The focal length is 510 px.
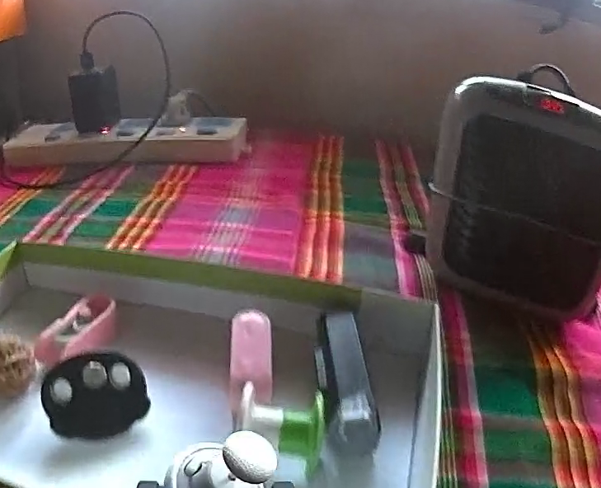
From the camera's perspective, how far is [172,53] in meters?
0.585

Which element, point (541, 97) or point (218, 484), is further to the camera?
point (541, 97)

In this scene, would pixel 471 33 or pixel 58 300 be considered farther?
pixel 471 33

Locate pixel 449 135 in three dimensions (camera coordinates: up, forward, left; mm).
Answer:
(64, 279, -85)

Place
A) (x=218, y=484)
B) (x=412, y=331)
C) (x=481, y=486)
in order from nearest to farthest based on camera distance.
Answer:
(x=218, y=484) < (x=481, y=486) < (x=412, y=331)

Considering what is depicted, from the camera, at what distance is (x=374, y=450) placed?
0.630 ft

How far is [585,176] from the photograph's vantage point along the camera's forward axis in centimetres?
24.4

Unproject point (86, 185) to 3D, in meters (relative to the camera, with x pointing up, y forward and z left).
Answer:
(0.060, 0.432, 0.189)

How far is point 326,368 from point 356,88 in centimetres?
43.4

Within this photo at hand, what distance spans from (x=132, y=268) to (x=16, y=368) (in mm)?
84

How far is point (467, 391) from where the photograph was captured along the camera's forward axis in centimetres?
23.6

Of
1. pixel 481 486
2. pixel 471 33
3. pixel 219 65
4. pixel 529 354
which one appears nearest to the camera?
pixel 481 486

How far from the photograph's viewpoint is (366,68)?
559mm

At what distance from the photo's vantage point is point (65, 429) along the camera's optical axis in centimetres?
17.9

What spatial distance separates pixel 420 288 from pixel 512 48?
1.211 ft

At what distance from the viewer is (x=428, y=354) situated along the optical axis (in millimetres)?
227

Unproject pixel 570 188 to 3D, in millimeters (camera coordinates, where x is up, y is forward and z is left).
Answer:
(38, 249, -147)

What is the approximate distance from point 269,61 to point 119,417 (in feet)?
1.584

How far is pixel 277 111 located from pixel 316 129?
0.174 feet

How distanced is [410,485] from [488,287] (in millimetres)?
144

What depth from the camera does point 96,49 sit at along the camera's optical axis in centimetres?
59.1

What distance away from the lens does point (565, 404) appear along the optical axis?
0.233 meters

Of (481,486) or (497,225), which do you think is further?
(497,225)
